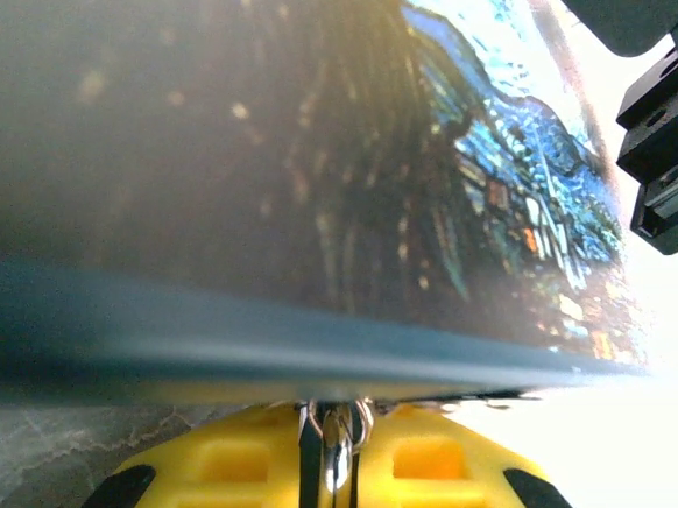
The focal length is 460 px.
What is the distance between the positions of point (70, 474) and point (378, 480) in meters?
0.050

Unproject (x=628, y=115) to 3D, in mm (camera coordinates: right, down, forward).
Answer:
(81, -39, 130)

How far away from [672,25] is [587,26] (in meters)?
0.014

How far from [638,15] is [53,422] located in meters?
0.123

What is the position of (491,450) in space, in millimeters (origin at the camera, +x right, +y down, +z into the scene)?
(23, 29, 70)

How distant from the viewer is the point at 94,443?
7.6 centimetres

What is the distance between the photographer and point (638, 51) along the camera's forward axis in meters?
0.085

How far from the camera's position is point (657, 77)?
0.126m

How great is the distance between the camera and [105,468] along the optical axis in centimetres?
7.6

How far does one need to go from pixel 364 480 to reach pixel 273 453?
1.4 cm

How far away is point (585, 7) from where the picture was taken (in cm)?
8.9

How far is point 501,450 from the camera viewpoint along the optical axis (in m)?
0.070

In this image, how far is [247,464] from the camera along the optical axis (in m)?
0.071

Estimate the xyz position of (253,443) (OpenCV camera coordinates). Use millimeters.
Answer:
(-13, 30, 71)

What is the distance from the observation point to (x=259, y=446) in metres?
0.070

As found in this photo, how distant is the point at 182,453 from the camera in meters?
0.067

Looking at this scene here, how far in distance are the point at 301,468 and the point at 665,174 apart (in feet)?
0.342
